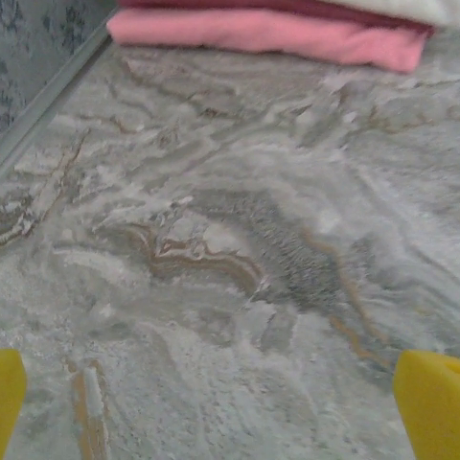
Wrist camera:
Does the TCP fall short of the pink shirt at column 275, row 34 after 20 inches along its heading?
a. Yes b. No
b
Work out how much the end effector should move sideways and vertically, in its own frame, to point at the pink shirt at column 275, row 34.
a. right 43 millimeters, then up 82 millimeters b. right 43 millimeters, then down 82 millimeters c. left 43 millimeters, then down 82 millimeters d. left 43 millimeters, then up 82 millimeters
a
